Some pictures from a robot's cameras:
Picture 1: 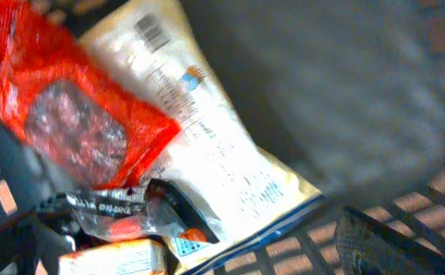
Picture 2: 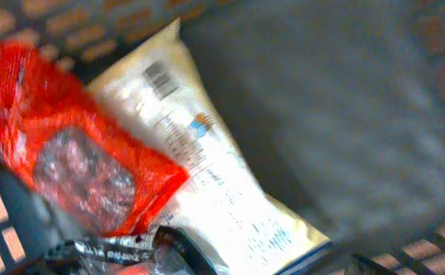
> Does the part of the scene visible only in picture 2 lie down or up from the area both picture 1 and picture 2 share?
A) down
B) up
B
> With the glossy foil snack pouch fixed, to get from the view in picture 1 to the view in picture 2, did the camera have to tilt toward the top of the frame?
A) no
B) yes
B
